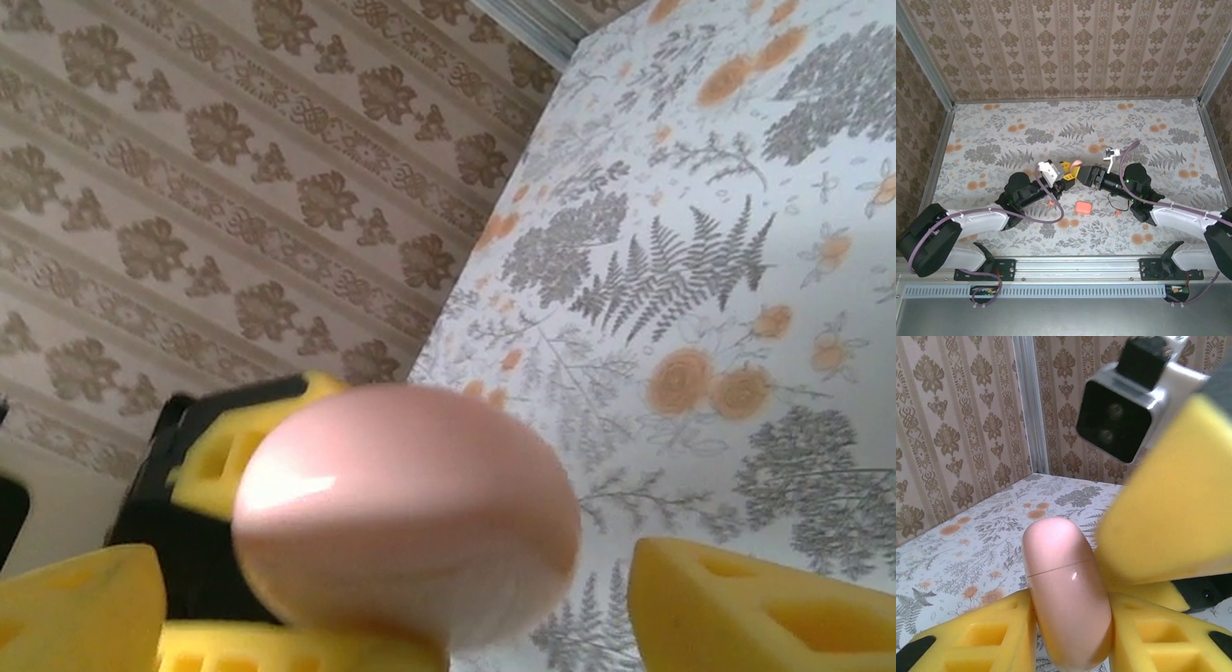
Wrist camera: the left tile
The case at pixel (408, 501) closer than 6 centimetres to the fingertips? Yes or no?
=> yes
